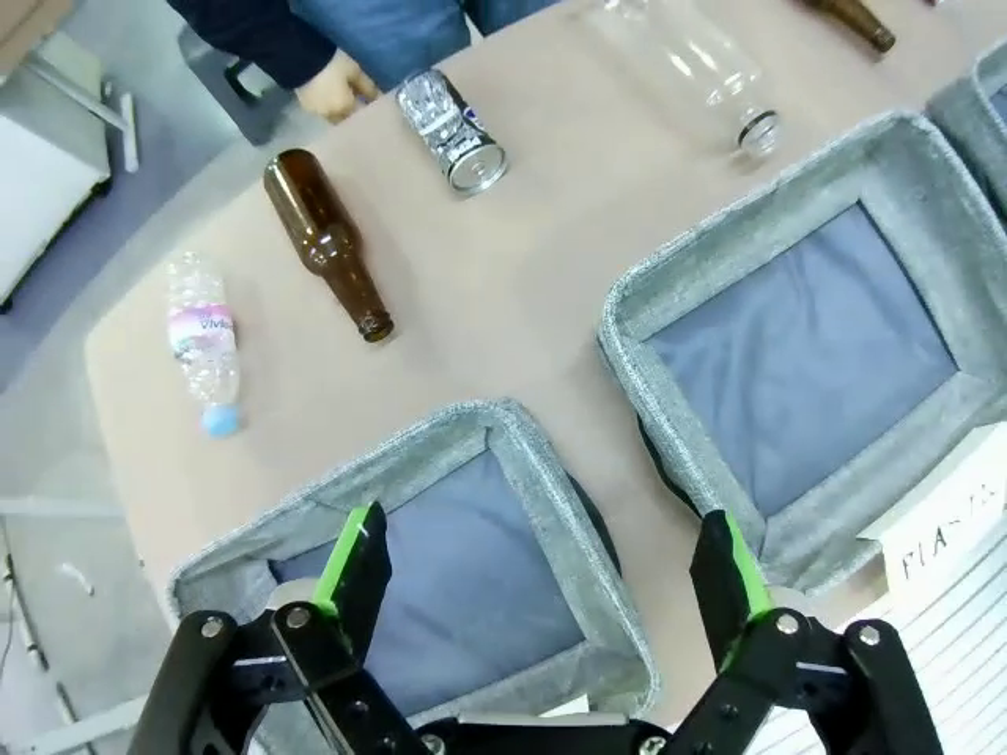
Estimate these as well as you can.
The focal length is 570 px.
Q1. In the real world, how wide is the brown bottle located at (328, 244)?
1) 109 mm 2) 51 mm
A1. 2

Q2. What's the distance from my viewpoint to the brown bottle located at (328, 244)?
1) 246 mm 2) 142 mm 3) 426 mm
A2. 3

